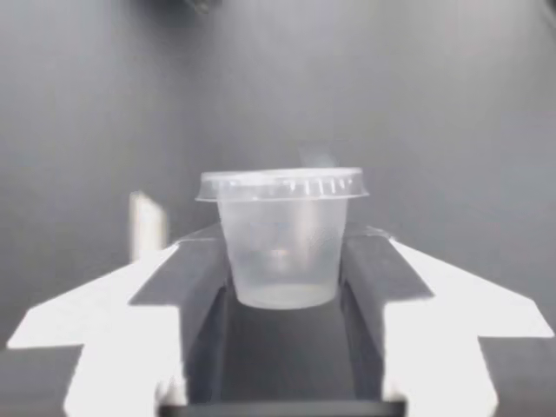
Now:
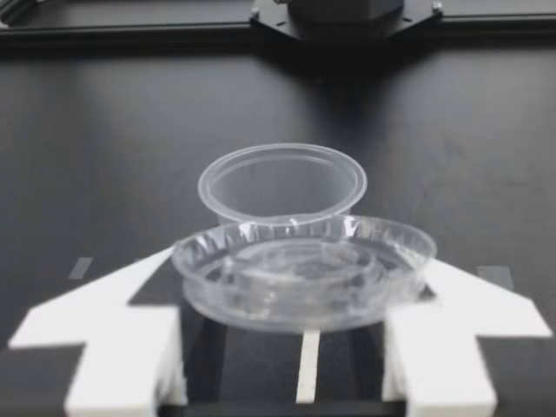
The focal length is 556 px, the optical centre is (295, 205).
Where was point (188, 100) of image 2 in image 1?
out of view
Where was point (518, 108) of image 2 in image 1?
out of view
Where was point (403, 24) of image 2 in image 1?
out of view
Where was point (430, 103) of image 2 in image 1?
out of view
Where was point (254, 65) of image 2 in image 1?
out of view
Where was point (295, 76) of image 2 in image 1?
out of view
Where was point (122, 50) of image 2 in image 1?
out of view
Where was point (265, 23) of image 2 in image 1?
out of view
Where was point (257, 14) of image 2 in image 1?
out of view
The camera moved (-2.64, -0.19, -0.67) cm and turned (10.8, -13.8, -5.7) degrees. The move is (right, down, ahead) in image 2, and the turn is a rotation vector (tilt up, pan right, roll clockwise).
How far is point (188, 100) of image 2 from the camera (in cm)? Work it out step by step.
Match in image 1: out of view, so can't triangulate
Depth by eye ≈ 49.8 cm
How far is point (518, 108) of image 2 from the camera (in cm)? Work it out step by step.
Match in image 1: out of view, so can't triangulate
Depth by eye ≈ 43.8 cm
